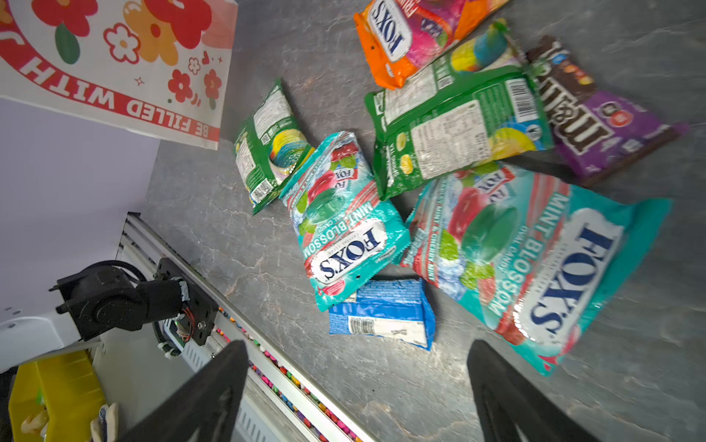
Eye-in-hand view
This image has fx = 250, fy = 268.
the blue bar wrapper located at (388, 309) len = 96 millimeters.
nearest to cam (the green packet located at (273, 148)|the blue bar wrapper located at (388, 309)) = The blue bar wrapper.
estimated depth of the teal packet located at (351, 231) = 269 millimeters.
